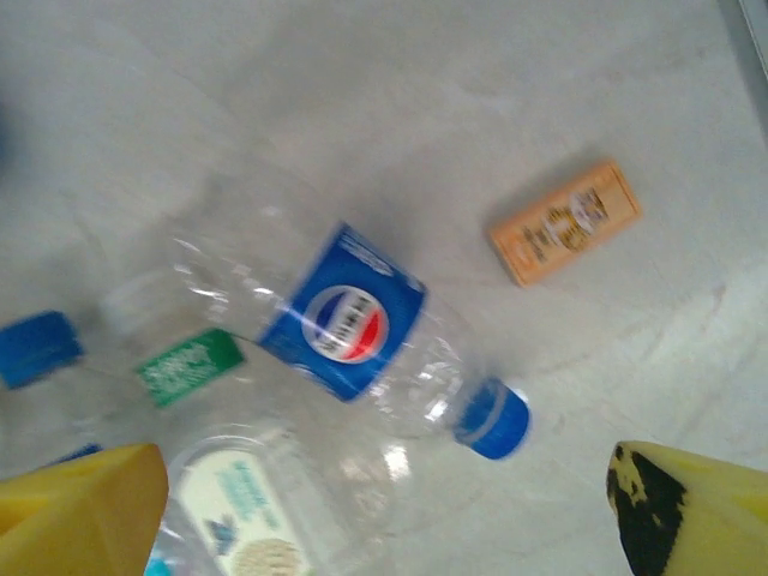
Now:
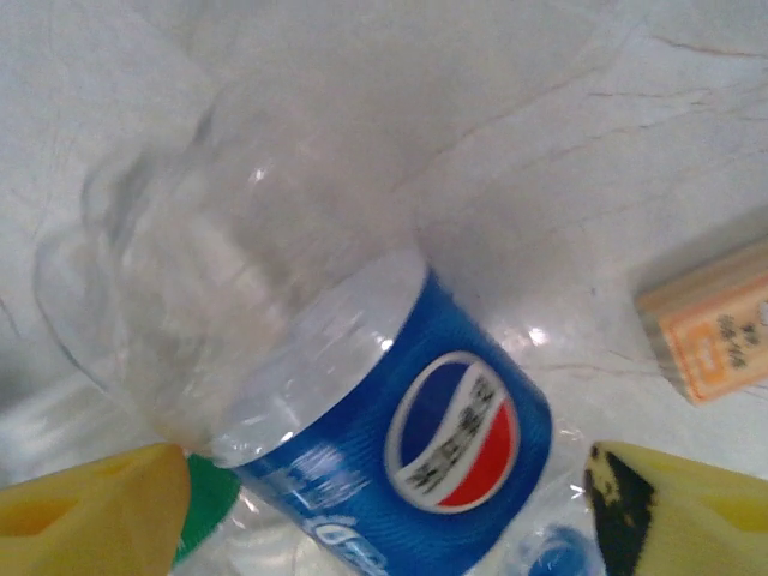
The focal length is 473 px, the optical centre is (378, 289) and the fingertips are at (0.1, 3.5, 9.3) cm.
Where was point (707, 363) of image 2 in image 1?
[522, 257]
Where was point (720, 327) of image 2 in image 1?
[523, 233]
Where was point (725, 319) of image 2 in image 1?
[525, 228]
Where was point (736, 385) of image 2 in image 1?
[542, 270]
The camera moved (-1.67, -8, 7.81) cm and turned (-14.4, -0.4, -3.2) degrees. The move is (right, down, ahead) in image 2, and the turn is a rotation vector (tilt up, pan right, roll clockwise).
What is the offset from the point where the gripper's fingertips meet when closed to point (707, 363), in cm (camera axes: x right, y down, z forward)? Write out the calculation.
Match in image 1: (522, 257)
Lens distortion: small
Without the rotation = (522, 257) rotated by (14.4, 0.4, 3.2) degrees = (538, 142)
Parallax in y = 142 − 363 = -221 px
Pixels from centre = 142 − 289 = -147 px
Depth = (focal length × move down − pixels from centre × move ahead) / parallax = (473 × (-8) − (-147) × 7.81) / (-221) = (-3784 − (-1148.07)) / (-221) = -2635.93 / (-221) = 11.9 cm
Right of the camera = (x − centre x) × depth / focal length = (707 − 378) × 11.9 / 473 = 8.3 cm
Down from the camera = (y − centre y) × depth / focal length = (363 − 289) × 11.9 / 473 = 1.9 cm
From the fingertips = (right, down, depth) − fingertips = (8.3, 1.9, 11.9) − (0.1, 3.5, 9.3) = (8.2, -1.6, 2.6) cm
Is that point where the fingertips would close? no
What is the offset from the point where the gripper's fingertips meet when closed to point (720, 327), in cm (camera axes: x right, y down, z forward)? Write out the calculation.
Match in image 1: (523, 233)
Lens distortion: small
Without the rotation = (523, 233) rotated by (14.4, 0.4, 3.2) degrees = (542, 115)
Parallax in y = 115 − 327 = -212 px
Pixels from centre = 115 − 289 = -174 px
Depth = (focal length × move down − pixels from centre × move ahead) / parallax = (473 × (-8) − (-174) × 7.81) / (-212) = (-3784 − (-1358.94)) / (-212) = -2425.06 / (-212) = 11.4 cm
Right of the camera ≈ 8.4 cm
Down from the camera ≈ 0.9 cm
From the fingertips = (right, down, depth) − fingertips = (8.4, 0.9, 11.4) − (0.1, 3.5, 9.3) = (8.3, -2.6, 2.1) cm
Is that point where the fingertips would close? no
